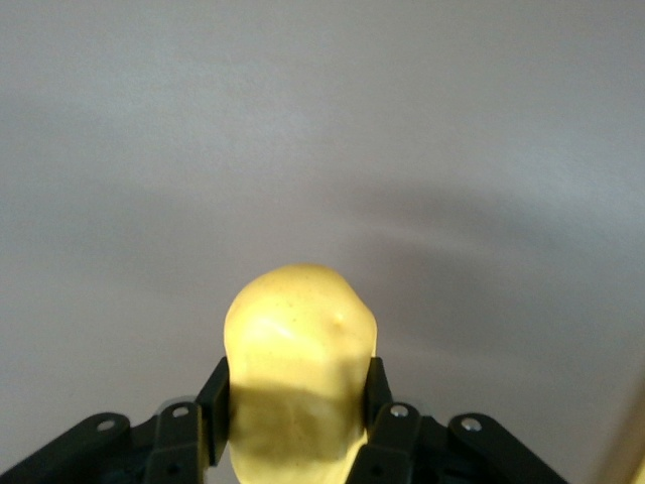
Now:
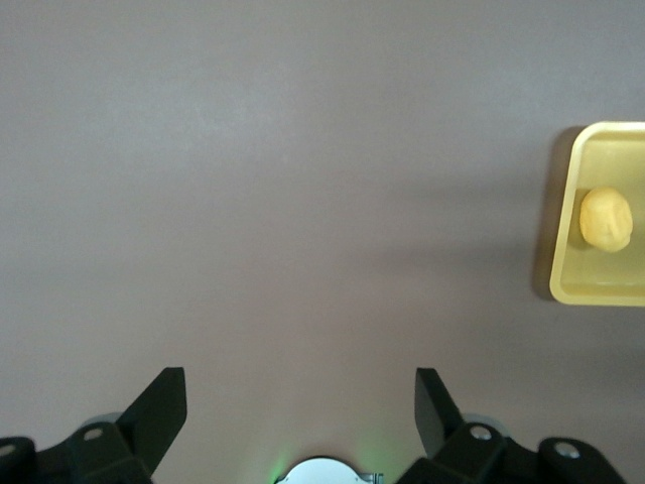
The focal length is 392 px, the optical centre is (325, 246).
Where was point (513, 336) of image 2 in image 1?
out of view
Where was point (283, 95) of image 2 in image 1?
[276, 157]
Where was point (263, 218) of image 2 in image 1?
[202, 329]
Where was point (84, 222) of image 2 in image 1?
out of view
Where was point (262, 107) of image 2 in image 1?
[238, 166]
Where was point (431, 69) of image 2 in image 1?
[521, 179]
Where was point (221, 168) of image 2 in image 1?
[152, 241]
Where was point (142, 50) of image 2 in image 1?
[62, 25]
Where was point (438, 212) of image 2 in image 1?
[470, 388]
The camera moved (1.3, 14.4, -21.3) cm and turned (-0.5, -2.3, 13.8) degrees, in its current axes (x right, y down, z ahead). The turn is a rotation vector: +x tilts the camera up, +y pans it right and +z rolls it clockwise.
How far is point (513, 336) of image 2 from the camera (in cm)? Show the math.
In image 1: out of view, so can't triangulate
Depth ≈ 62.0 cm
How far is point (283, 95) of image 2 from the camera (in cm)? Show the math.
In image 1: (276, 157)
Lens distortion: small
Without the rotation = (276, 157) rotated by (0.5, 2.3, -13.8) degrees = (272, 166)
Shift in y = 166 - 95 = 71 px
Pixels from centre = 166 - 246 = -80 px
Depth = (focal length · move down - pixels from centre · move ahead) / shift = (392 · 14.4 - (-80) · (-21.3)) / 71 = (5644.8 - 1704) / 71 = 3940.8 / 71 = 55.5 cm
